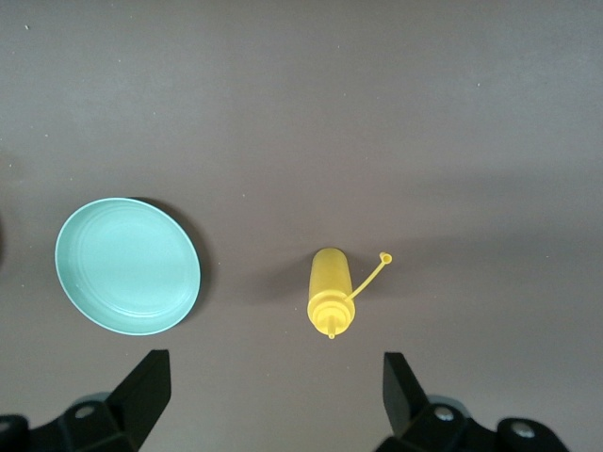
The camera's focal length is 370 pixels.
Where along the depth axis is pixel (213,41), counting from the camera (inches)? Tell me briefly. Pixel (213,41) sits 16.9 inches from the camera.
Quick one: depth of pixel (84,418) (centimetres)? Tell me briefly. From the viewpoint of this photo, pixel (84,418) is 10.1 centimetres away.
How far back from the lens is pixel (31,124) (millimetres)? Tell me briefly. The distance from the camera to pixel (31,124) is 467 millimetres.
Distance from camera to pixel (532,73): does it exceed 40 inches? nope
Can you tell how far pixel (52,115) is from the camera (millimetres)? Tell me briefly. The range from the camera to pixel (52,115) is 462 millimetres.
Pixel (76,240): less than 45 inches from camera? yep
